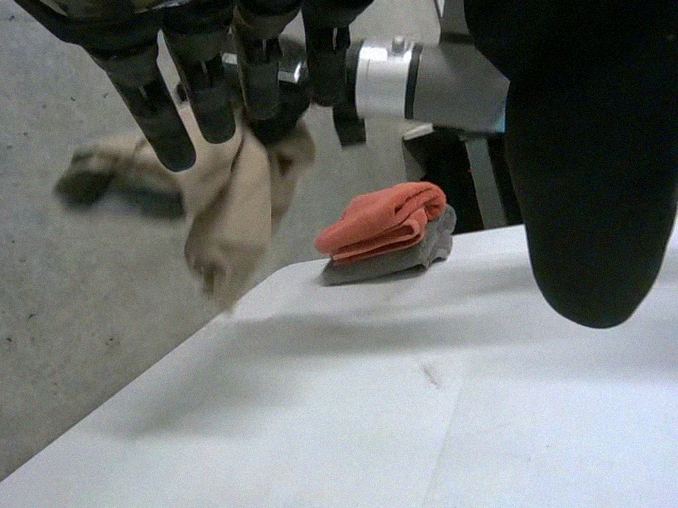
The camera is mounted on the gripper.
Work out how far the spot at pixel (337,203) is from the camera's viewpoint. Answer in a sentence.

The spot at pixel (337,203) sits about 127.4 cm away.

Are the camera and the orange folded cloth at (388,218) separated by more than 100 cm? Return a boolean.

false

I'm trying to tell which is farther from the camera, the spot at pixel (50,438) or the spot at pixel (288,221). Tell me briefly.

The spot at pixel (288,221), by depth.

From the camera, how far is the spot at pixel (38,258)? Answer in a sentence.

The spot at pixel (38,258) sits about 58.9 cm away.

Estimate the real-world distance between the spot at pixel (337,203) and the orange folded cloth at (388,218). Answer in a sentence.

I'd say 65.7 cm.

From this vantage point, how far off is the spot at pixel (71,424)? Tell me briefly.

59.6 cm or so.

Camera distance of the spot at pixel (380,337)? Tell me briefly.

52.7 cm from the camera.

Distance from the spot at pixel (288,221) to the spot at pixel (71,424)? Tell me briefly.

Roughly 63.5 cm.

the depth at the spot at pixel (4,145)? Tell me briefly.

About 57.2 cm from the camera.

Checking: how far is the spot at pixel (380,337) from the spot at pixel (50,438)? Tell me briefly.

About 48.1 cm apart.

